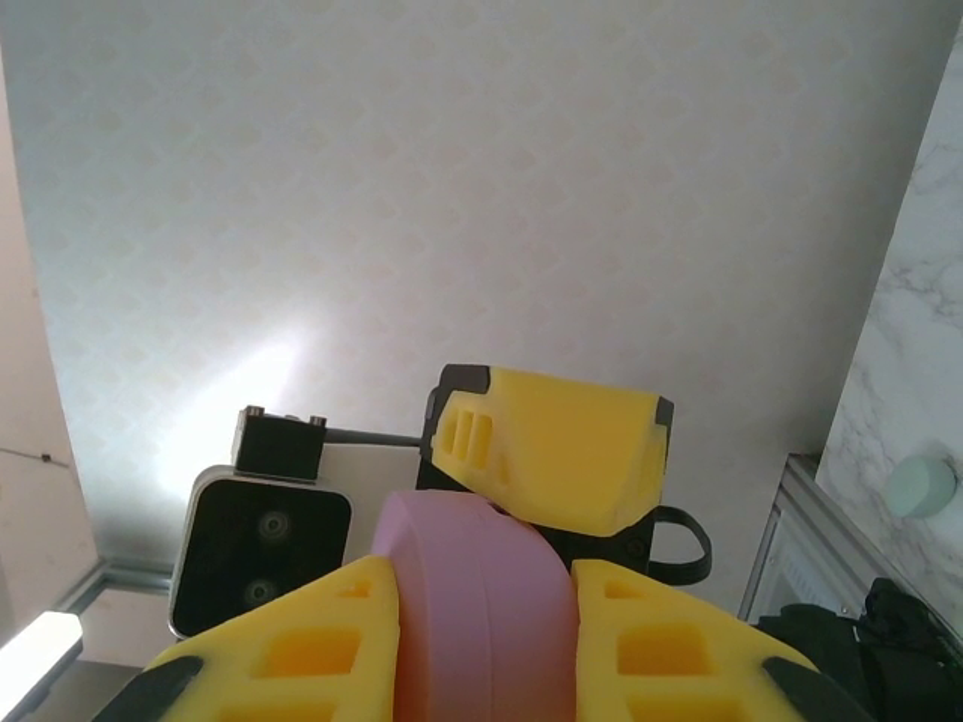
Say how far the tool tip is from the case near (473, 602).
~0.8 inches.
